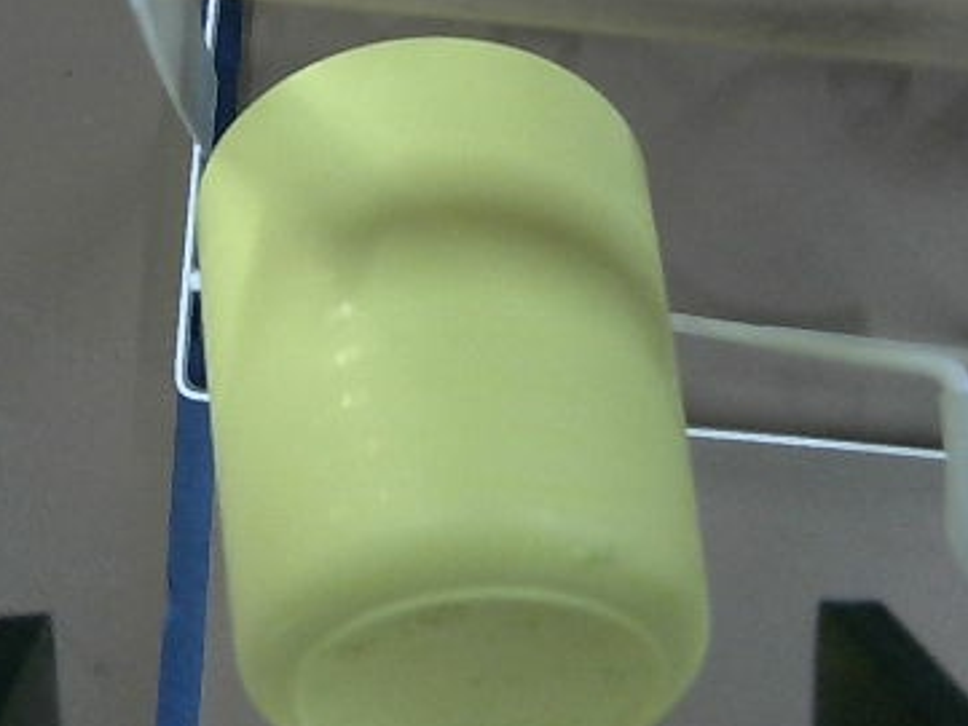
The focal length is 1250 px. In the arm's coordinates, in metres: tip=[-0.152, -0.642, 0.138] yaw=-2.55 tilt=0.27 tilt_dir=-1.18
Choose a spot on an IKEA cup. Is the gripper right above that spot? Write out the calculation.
IKEA cup: pixel (449, 400)
Where the gripper would land: (426, 636)
Error right in the image ≈ 0.001 m
Error up in the image ≈ 0.031 m
Image right, in the arm's axes = (cos(yaw), sin(yaw)) = (cos(-2.55), sin(-2.55)) = (-0.830, -0.558)
Image up, in the arm's axes = (-sin(yaw), cos(yaw)) = (0.558, -0.830)
Move = error right · image right + error up · image up = 0.001 · (-0.830, -0.558) + 0.031 · (0.558, -0.830) = (0.016, -0.026) m
Target = tip + move = (-0.152, -0.642) + (0.016, -0.026) = (-0.136, -0.668) m
Distance to move = √(0.016² + (-0.026)²) = 0.031 m
Lined up (within 0.02 m)? 0.031 ≥ 0.02, so no
